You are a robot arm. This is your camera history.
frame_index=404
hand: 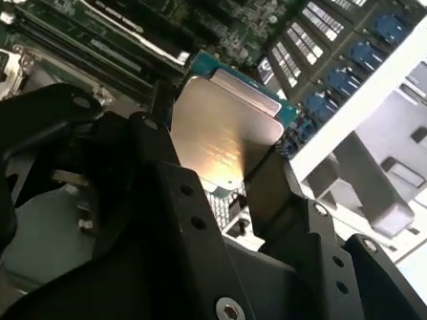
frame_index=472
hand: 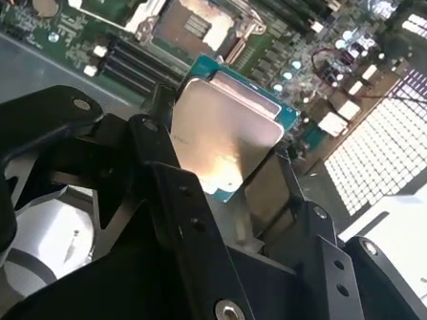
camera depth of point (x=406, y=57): 0.312 meters
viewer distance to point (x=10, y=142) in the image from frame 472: 0.079 meters
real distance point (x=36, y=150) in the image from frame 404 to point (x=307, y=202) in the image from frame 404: 0.080 meters
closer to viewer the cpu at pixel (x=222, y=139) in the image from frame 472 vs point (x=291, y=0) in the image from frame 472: The cpu at pixel (x=222, y=139) in the image from frame 472
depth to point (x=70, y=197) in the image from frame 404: 0.418 meters
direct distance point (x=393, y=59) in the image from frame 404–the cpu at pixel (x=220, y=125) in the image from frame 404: 0.118 meters
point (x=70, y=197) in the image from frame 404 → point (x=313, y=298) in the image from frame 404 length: 0.382 meters
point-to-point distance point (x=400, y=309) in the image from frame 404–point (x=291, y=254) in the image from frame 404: 0.029 meters
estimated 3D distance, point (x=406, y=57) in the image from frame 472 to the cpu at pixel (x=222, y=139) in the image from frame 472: 0.244 meters
